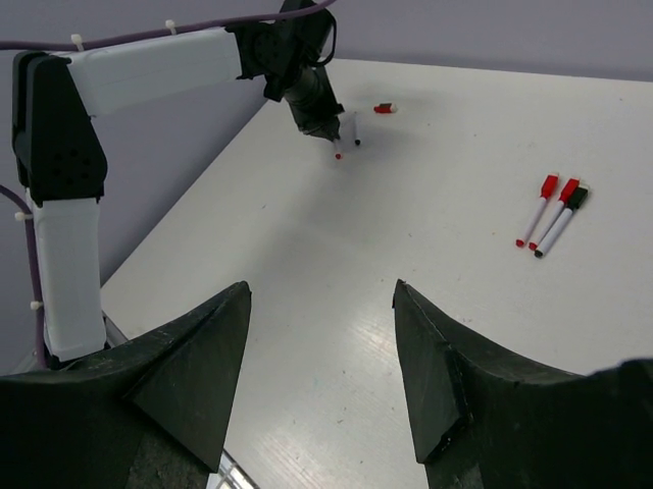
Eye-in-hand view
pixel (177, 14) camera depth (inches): 28.7
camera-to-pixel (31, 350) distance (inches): 28.8
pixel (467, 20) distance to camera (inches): 25.1
